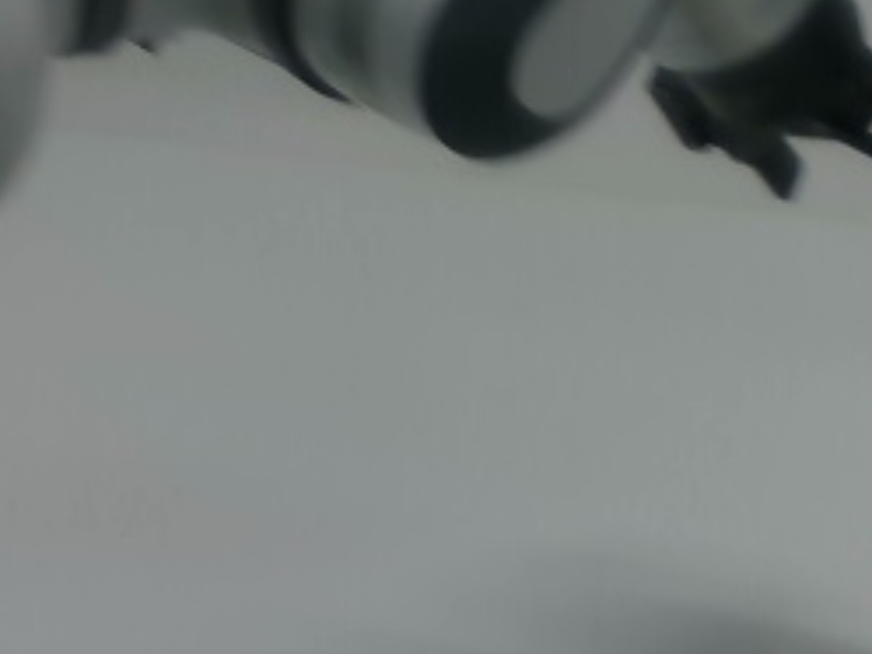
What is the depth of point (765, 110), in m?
0.850
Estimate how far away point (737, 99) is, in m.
0.849
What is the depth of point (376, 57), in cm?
72.5
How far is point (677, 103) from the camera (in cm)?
93.1
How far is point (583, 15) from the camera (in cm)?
71.5
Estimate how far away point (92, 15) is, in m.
0.733
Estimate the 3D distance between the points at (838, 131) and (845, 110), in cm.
0.9
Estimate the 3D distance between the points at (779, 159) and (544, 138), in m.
0.260
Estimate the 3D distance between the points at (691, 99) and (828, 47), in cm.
10.2
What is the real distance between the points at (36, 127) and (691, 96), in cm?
39.4
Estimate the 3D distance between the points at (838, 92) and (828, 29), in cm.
4.1
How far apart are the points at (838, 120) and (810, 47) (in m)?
0.059
